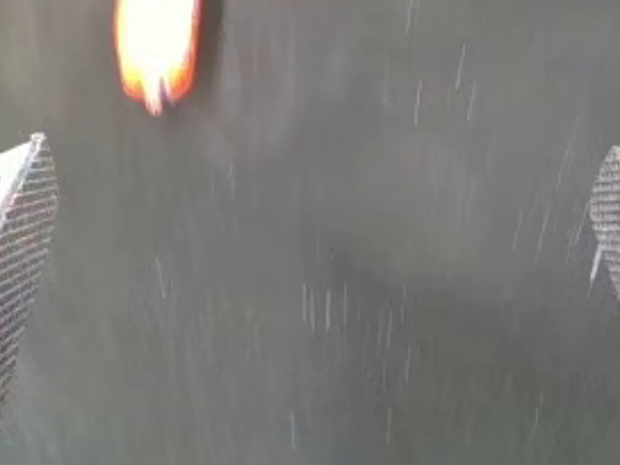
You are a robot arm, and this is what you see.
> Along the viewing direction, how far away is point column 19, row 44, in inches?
10.7 inches
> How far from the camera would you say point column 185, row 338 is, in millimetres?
231 millimetres
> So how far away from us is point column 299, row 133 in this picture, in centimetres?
26.4 centimetres
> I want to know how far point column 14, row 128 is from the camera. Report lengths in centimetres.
25.8 centimetres
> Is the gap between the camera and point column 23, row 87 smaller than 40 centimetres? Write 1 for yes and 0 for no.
1
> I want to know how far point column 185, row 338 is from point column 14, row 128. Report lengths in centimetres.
10.1 centimetres
